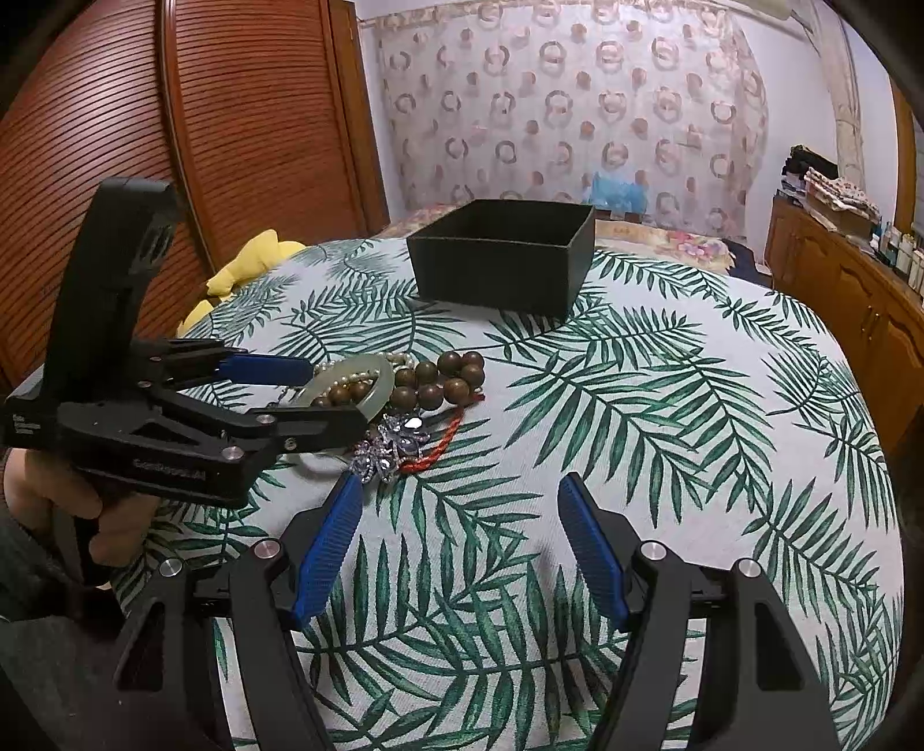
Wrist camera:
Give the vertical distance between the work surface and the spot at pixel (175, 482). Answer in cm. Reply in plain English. It's 7.4 centimeters up.
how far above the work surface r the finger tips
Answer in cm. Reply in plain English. The tips are 2.7 centimeters up.
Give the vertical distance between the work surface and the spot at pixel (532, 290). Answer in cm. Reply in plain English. Its height is 2.2 centimeters.
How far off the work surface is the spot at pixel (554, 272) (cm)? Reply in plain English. It's 3.8 centimeters up.
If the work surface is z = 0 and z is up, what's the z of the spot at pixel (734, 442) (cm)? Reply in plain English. It's 0.0 centimeters up.
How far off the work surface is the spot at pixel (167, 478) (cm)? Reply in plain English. Its height is 7.6 centimeters.
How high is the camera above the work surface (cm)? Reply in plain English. It's 14.1 centimeters up.
